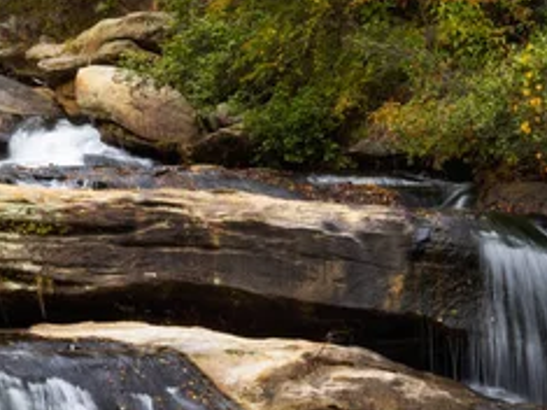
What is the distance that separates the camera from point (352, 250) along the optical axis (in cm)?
977

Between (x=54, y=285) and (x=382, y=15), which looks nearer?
(x=54, y=285)

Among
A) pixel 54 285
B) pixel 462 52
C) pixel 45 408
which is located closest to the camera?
pixel 45 408

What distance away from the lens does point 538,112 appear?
1271 centimetres

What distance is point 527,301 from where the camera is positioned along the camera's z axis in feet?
33.6

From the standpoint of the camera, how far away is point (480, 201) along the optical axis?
1363cm

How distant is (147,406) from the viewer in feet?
24.6

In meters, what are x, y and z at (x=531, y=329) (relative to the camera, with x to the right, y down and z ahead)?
(2.43, 1.17, 10.17)

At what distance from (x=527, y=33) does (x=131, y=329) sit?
9.90 metres

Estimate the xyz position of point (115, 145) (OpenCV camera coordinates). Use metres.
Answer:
(-2.48, -0.93, 17.75)

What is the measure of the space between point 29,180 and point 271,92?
4.83 metres

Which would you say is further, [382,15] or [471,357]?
[382,15]

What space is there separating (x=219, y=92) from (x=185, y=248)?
8.06 meters

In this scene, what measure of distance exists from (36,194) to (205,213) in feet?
4.81

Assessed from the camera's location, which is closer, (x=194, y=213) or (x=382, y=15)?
(x=194, y=213)

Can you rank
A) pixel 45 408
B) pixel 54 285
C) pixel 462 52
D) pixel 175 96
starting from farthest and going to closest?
pixel 175 96 > pixel 462 52 > pixel 54 285 > pixel 45 408

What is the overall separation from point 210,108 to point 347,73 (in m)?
2.34

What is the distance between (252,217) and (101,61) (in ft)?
34.8

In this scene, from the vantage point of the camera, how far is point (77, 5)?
25.0 m

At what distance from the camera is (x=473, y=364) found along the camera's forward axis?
9906mm

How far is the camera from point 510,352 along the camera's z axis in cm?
999

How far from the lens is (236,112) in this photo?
54.8 ft

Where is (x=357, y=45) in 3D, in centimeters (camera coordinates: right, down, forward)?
(118, -223, 1545)
